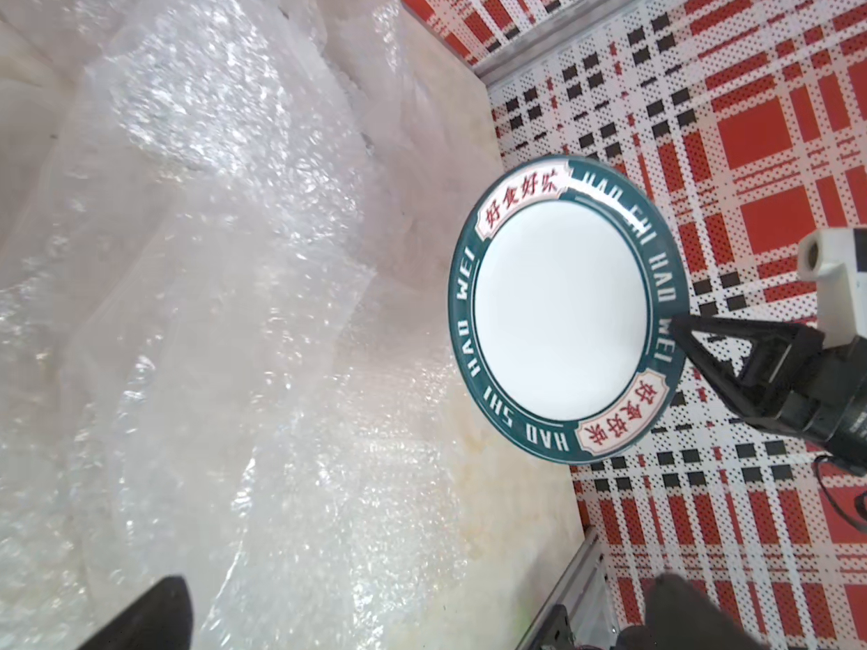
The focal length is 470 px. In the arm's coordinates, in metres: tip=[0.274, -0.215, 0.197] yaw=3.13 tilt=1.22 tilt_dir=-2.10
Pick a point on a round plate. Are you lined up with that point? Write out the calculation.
Round plate: at (570, 283)
Where the gripper would land if lowered vertically: (54, 599)
Offset right in the image ~ 0.203 m
Offset up in the image ~ 0.184 m
Image right, in the arm's axes = (cos(yaw), sin(yaw)) = (cos(3.13), sin(3.13)) = (-1.000, 0.012)
Image up, in the arm's axes = (-sin(yaw), cos(yaw)) = (-0.012, -1.000)
Move = offset right * image right + offset up * image up = 0.203 * (-1.000, 0.012) + 0.184 * (-0.012, -1.000) = (-0.205, -0.182) m
New position = tip + move = (0.274, -0.215) + (-0.205, -0.182) = (0.069, -0.397) m
Distance to move = sqrt((-0.205)**2 + (-0.182)**2) = 0.274 m
Lined up (within 0.02 m)? 0.274 >= 0.02, so no
